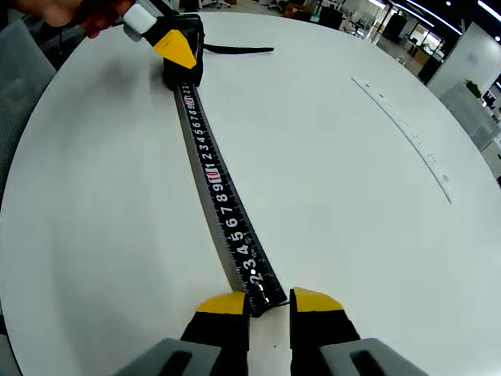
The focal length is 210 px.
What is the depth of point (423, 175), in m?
0.25
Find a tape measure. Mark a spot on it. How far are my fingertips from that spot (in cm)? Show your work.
Where the fingertips would meet: at (277, 288), depth ≈ 12.5 cm
Tape measure: at (233, 229), depth ≈ 13.5 cm
Forward = object depth − fingertip depth = 13.5 − 12.5 = 1.0 cm
Right of the fingertips ≈ -2.9 cm
Down from the fingertips ≈ -3.8 cm
Straight-line distance = √(forward² + right² + down²) = √(1.0² + (-2.9)² + (-3.8)²) = 4.9 cm
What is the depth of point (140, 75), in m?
0.21
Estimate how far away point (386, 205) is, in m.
0.20
